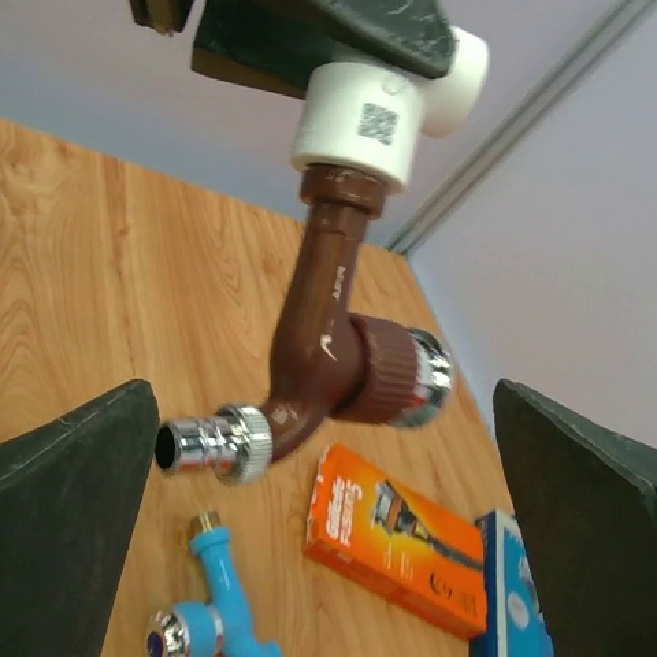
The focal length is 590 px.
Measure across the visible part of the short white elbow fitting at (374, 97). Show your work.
Physical size ≈ 4.9 cm
Edge pixels: (310, 82), (464, 120)
Size in the image = √((464 − 310)² + (120 − 82)²) = 159 px
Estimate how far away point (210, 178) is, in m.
0.734
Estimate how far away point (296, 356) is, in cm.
17.2
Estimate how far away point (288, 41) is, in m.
0.197
